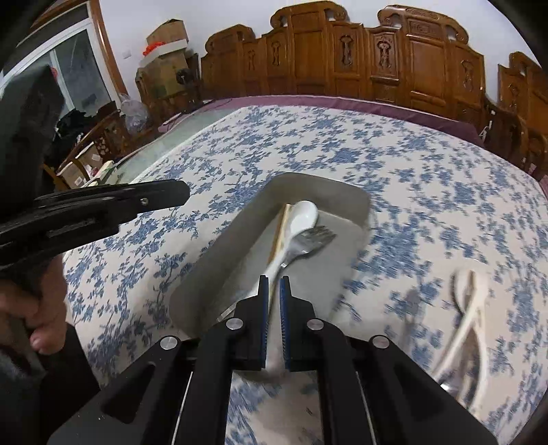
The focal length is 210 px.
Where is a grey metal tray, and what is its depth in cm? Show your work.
Pixel: (223, 275)
Opposite edges: (230, 223), (330, 311)
Size in pixels = √((330 − 230)² + (311 − 223)²) = 133 px
Physical size ≈ 13.2 cm
Distance = focal length × physical size / size in pixels = 210 × 13.2 / 133 = 20.8 cm
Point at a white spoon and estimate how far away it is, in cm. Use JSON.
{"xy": [303, 214], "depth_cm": 25.1}
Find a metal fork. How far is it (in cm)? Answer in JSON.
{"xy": [309, 241], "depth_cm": 22.1}
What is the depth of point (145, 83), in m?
1.255
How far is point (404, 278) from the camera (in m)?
0.187
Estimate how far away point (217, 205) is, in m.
0.319
